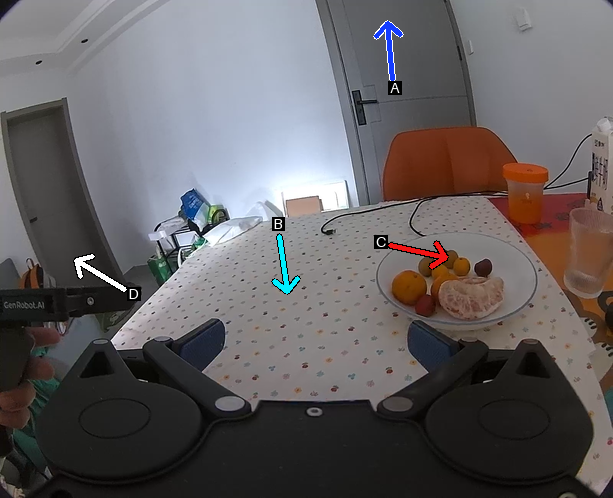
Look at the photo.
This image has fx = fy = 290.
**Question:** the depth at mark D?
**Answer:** 199.6 cm or so.

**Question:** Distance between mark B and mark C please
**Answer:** 24.2 cm or so.

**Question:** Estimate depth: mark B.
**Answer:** Maybe 44.0 cm.

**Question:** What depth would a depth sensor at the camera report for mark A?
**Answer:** Close to 136.0 cm.

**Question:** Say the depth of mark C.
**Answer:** Maybe 37.8 cm.

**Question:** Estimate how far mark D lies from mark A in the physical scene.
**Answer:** Looks like 318.2 cm.

